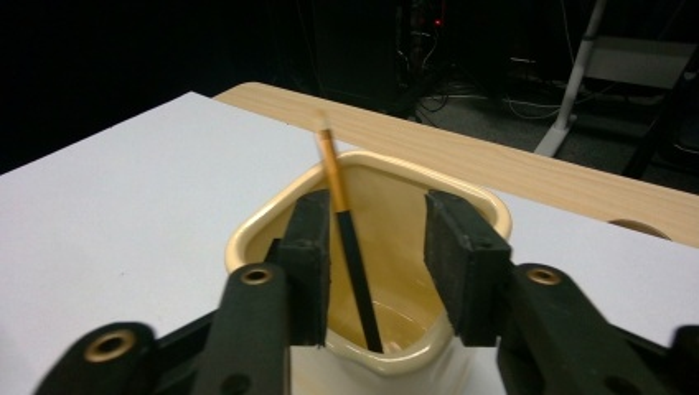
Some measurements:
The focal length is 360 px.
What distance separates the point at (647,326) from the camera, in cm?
19.7 centimetres
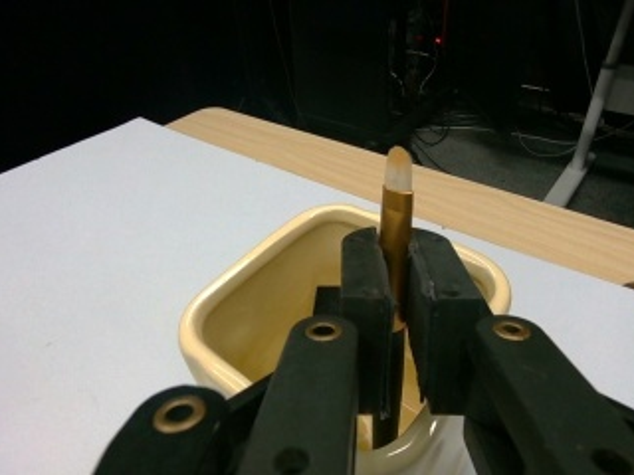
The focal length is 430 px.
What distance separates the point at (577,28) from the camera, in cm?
149.2 centimetres
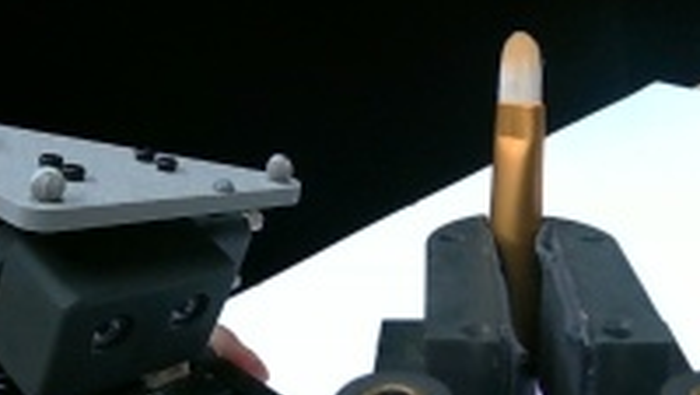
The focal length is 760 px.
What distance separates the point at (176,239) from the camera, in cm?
15.9 centimetres
